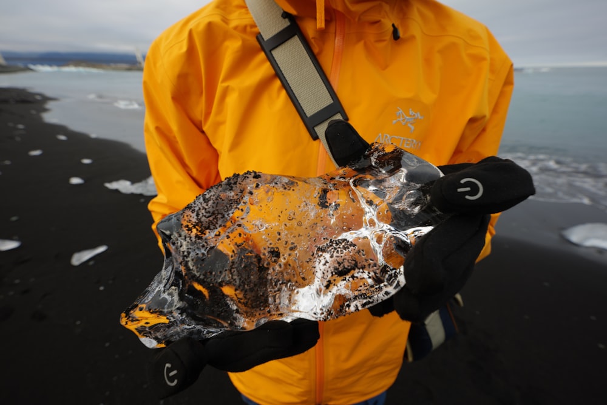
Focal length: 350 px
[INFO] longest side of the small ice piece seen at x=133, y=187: 0.3m
